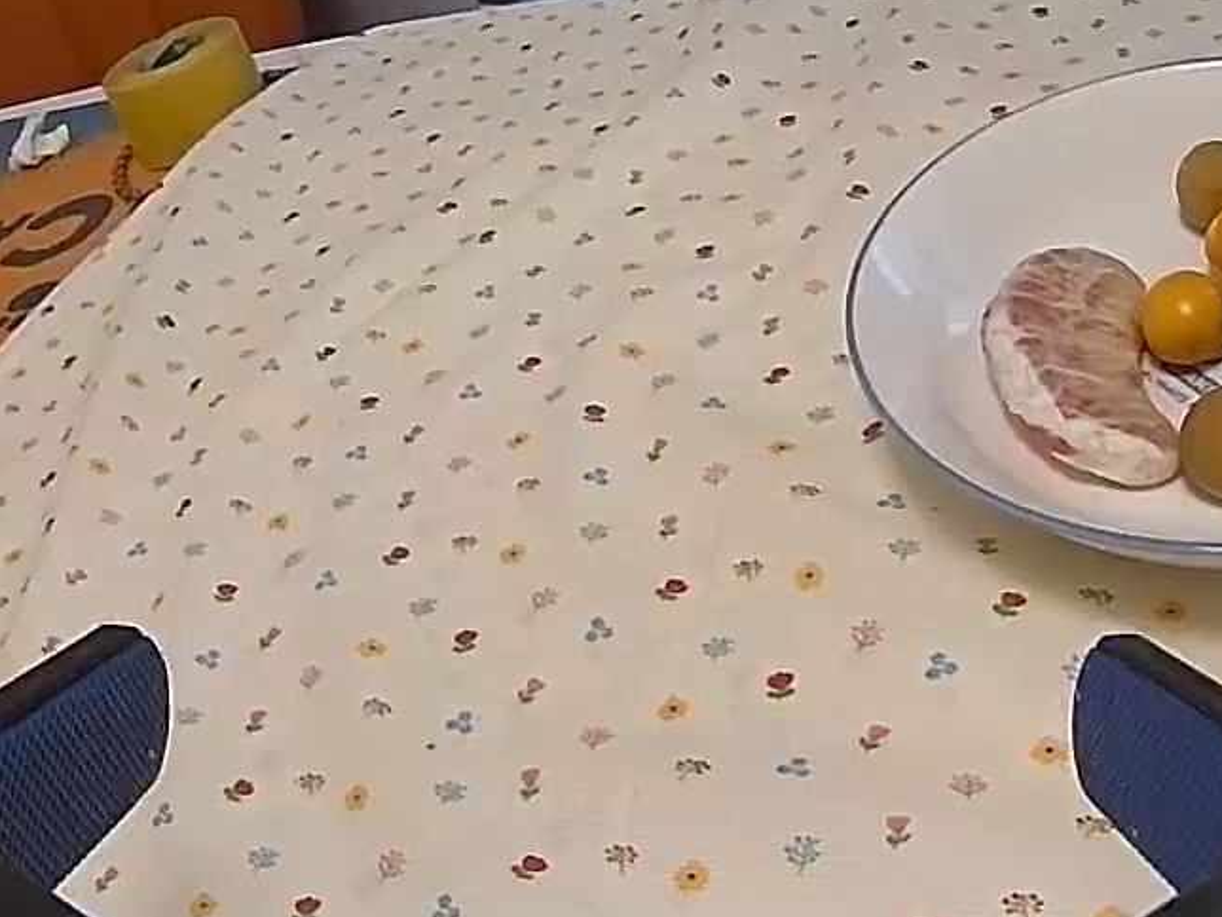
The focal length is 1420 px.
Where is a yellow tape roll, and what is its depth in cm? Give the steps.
Position in the image: (188, 73)
Edge pixels: (118, 125), (251, 58)
Size in the image = √((251 - 118)² + (125 - 58)²) = 149 px
Real size ≈ 7.9 cm
Distance = focal length · real size / size in the image = 1420 · 7.9 / 149 = 75.3 cm
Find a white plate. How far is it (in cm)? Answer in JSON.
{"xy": [1073, 168], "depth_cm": 41.2}
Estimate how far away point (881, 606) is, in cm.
32.7
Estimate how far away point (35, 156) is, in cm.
79.6
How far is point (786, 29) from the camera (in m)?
0.608
